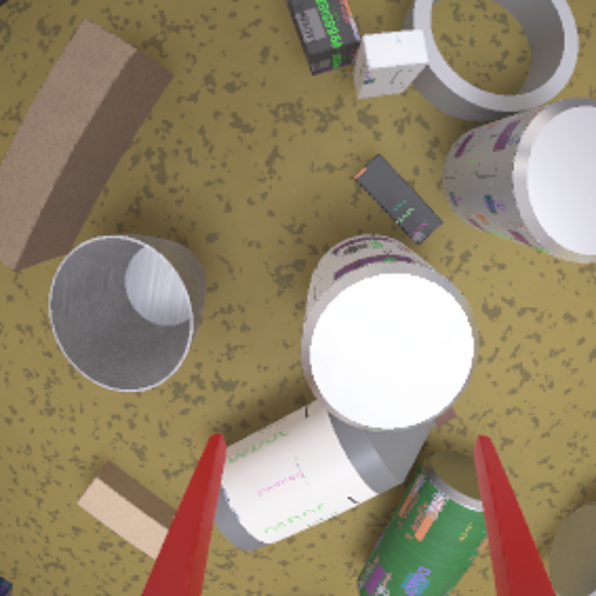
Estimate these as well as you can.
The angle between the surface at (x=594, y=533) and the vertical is 0 deg.
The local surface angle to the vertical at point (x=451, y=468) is 0 deg.
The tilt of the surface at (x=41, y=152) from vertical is 90 deg.
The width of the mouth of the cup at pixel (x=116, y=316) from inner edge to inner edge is 0.08 metres.
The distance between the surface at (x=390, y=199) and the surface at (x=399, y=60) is 0.09 metres.
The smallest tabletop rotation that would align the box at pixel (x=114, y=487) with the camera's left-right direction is 41 deg.
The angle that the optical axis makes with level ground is 76 deg.
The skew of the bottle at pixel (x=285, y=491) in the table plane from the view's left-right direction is 32 deg.
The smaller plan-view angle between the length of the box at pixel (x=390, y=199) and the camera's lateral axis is 44 deg.
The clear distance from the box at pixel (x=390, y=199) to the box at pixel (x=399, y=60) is 0.03 metres.
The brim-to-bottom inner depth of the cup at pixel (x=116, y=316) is 0.07 metres.
